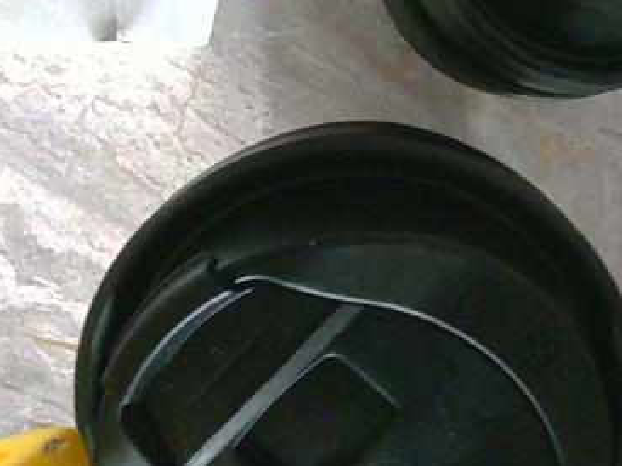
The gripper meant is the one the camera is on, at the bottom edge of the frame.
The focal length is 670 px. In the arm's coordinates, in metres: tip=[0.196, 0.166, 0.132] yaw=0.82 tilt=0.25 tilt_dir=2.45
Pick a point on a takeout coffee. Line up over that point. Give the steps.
Takeout coffee: pixel (352, 392)
Where the gripper would land: (387, 456)
Error right in the image ≈ -0.004 m
Error up in the image ≈ 0.011 m
Image right, in the arm's axes = (cos(yaw), sin(yaw)) = (cos(0.82), sin(0.82)) = (0.682, 0.731)
Image up, in the arm's axes = (-sin(yaw), cos(yaw)) = (-0.731, 0.682)
Move = error right × image right + error up × image up = -0.004 × (0.682, 0.731) + 0.011 × (-0.731, 0.682) = (-0.011, 0.005) m
Goal = tip + move = (0.196, 0.166) + (-0.011, 0.005) = (0.185, 0.171) m
Distance to move = √((-0.011)² + 0.005²) = 0.012 m
Lined up to begin with (within 0.02 m)? 0.012 < 0.02, so yes
